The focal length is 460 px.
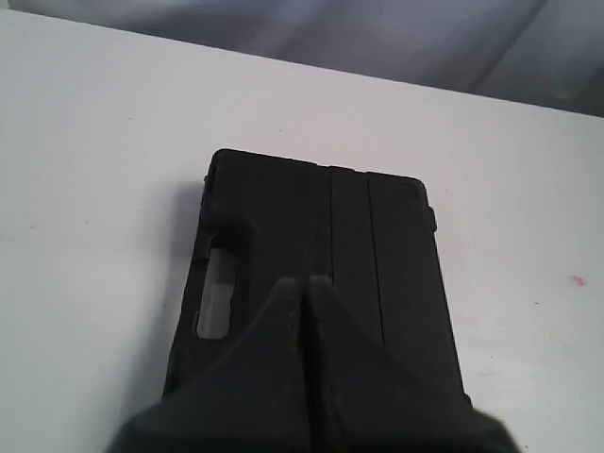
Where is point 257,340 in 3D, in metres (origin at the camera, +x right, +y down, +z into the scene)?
(-0.008, 0.024, 0.084)

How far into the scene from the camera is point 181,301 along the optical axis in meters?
0.400

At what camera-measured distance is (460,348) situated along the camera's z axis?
0.431 metres

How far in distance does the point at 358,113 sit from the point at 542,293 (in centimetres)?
29.4

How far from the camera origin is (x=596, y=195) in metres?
0.598

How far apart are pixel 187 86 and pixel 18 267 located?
27.5cm

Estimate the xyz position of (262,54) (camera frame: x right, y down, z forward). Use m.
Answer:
(-0.065, -0.261, 0.804)

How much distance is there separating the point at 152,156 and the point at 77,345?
202 millimetres

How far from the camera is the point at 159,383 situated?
360 millimetres

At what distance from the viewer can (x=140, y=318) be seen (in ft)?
1.264

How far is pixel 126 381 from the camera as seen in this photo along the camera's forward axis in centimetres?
35.6

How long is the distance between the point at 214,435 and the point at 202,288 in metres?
0.335

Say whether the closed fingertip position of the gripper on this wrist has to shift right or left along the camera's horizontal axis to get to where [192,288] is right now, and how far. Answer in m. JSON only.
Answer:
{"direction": "left", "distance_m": 0.088}

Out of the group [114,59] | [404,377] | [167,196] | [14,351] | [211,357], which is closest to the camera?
[404,377]

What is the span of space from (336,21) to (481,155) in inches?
13.40

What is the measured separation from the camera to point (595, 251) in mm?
540

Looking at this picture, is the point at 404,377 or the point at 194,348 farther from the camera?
the point at 194,348

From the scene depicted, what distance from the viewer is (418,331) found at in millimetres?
367

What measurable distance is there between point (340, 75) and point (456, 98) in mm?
169

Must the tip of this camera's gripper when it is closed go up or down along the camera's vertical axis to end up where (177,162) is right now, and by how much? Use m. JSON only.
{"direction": "up", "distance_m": 0.077}

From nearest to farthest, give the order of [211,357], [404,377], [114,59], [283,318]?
1. [404,377]
2. [283,318]
3. [211,357]
4. [114,59]

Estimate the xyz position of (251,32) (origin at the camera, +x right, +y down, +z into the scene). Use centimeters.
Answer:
(-8.0, -28.5, 76.7)

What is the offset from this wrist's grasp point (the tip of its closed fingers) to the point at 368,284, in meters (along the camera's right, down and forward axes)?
(0.054, 0.033, 0.263)

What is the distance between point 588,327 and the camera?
476 mm

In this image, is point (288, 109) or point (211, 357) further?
point (288, 109)

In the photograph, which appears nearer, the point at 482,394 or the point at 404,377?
the point at 404,377

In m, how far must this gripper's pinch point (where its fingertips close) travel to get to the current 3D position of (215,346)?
0.226
